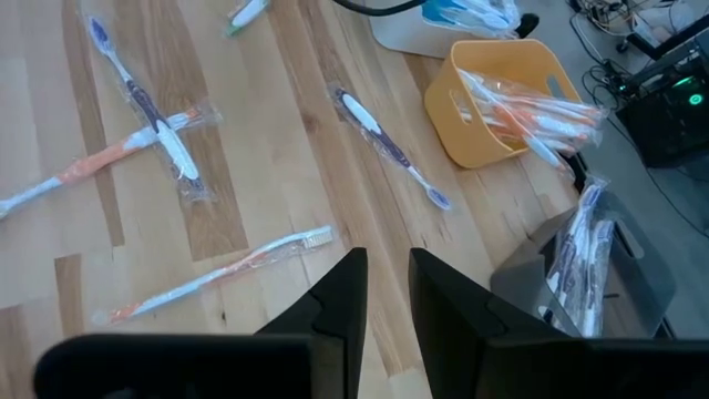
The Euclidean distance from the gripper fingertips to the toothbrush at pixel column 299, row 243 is 0.233 m.
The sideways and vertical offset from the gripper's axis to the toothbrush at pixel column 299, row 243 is 0.063 m to the left and 0.098 m down.
